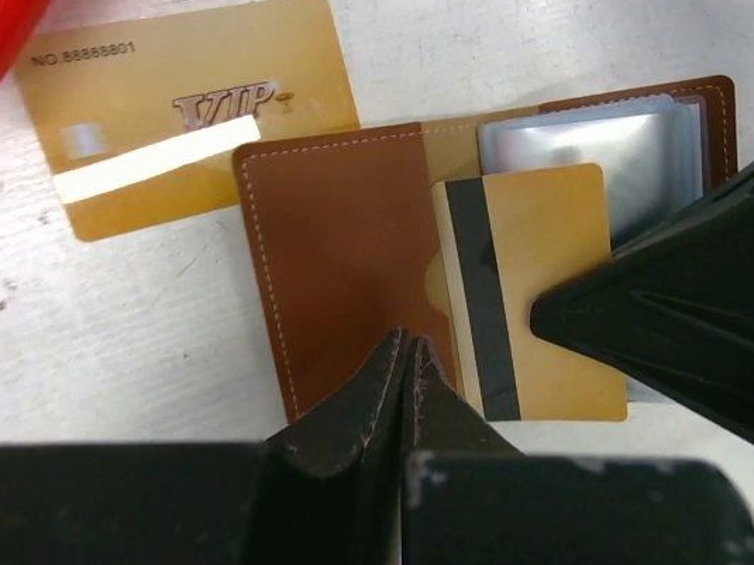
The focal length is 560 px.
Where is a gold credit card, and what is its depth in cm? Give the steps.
Pixel: (140, 97)
Opposite edges: (42, 143), (345, 66)
Span in the image = sqrt((345 - 42)**2 + (143 - 66)**2) = 313 px
Actual span ~ 8.5 cm
Distance from the camera = focal length * actual span / span in the image = 560 * 8.5 / 313 = 15.2 cm
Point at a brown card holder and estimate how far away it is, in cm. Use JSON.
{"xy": [337, 206], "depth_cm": 17.2}
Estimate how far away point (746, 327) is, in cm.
13.4
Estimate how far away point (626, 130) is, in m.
0.164
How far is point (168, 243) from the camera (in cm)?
15.7
